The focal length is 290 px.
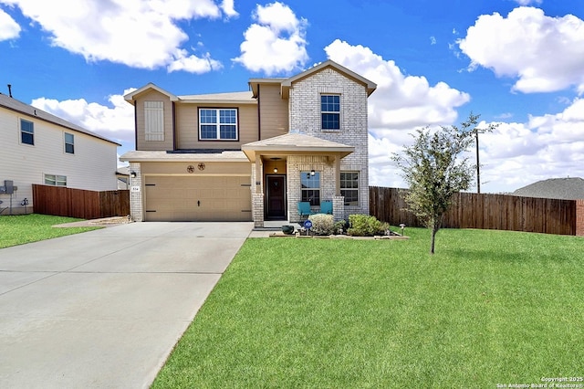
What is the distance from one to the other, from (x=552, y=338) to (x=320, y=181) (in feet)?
34.7

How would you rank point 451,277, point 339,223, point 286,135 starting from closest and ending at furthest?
point 451,277, point 339,223, point 286,135

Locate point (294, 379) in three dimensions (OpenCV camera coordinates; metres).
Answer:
(0.02, 1.61, 2.51)

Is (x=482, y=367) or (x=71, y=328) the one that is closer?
(x=482, y=367)

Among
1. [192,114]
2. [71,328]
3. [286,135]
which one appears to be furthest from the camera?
[192,114]

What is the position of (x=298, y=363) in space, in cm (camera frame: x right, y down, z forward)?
(6, 160, 272)

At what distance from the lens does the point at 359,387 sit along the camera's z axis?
7.97 ft

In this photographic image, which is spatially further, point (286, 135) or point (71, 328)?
point (286, 135)

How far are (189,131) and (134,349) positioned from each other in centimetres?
1396

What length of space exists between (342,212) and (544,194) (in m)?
19.9

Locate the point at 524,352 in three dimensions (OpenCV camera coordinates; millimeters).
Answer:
(2387, 1618, 2961)

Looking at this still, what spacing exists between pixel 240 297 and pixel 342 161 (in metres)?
10.4

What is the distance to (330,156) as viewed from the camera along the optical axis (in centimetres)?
1297

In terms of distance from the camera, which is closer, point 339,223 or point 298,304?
point 298,304

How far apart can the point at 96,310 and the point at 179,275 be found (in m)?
1.59

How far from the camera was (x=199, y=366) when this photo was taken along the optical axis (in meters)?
2.70

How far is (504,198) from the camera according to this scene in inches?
546

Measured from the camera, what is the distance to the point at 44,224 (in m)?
13.5

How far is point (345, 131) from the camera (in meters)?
13.8

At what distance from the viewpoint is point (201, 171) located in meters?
14.1

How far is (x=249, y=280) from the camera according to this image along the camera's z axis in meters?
5.06

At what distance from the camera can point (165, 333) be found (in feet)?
11.0

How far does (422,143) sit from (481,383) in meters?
5.73
